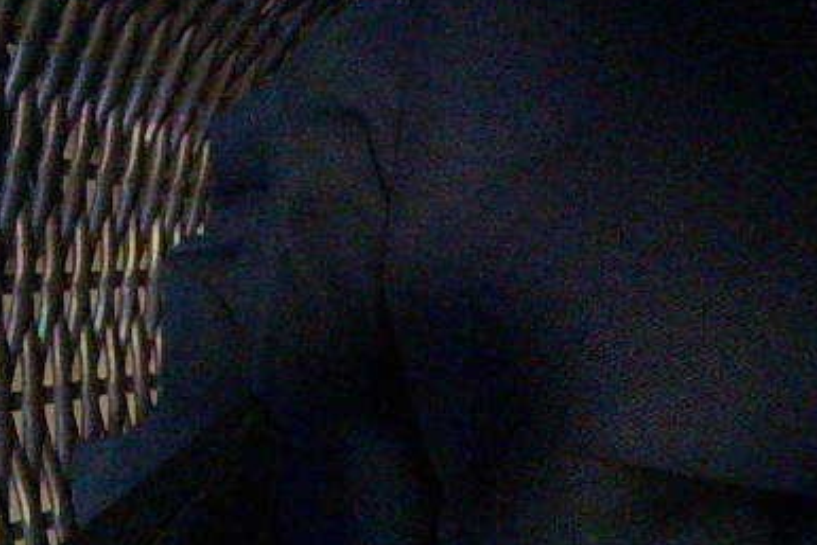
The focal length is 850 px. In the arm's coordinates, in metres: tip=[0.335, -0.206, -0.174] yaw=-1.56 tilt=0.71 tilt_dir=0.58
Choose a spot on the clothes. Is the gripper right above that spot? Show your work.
Clothes: pixel (658, 272)
Where the gripper would land: (662, 382)
Error right in the picture ≈ -0.001 m
Error up in the picture ≈ 0.016 m
Picture right, in the arm's axes = (cos(yaw), sin(yaw)) = (cos(-1.56), sin(-1.56)) = (0.011, -1.000)
Picture up, in the arm's axes = (-sin(yaw), cos(yaw)) = (1.000, 0.011)
Move = error right × picture right + error up × picture up = -0.001 × (0.011, -1.000) + 0.016 × (1.000, 0.011) = (0.016, 0.001) m
New position = tip + move = (0.335, -0.206) + (0.016, 0.001) = (0.351, -0.205) m
Length of the move = √(0.016² + 0.001²) = 0.016 m
Lined up (within 0.02 m)? 0.016 < 0.02, so yes
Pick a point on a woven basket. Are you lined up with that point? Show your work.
Woven basket: pixel (3, 232)
Where the gripper would land: (662, 382)
Error right in the picture ≈ -0.164 m
Error up in the picture ≈ 0.024 m
Picture right, in the arm's axes = (cos(yaw), sin(yaw)) = (cos(-1.56), sin(-1.56)) = (0.011, -1.000)
Picture up, in the arm's axes = (-sin(yaw), cos(yaw)) = (1.000, 0.011)
Move = error right × picture right + error up × picture up = -0.164 × (0.011, -1.000) + 0.024 × (1.000, 0.011) = (0.022, 0.164) m
New position = tip + move = (0.335, -0.206) + (0.022, 0.164) = (0.357, -0.042) m
Length of the move = √(0.022² + 0.164²) = 0.165 m
Lined up (within 0.02 m)? 0.165 ≥ 0.02, so no
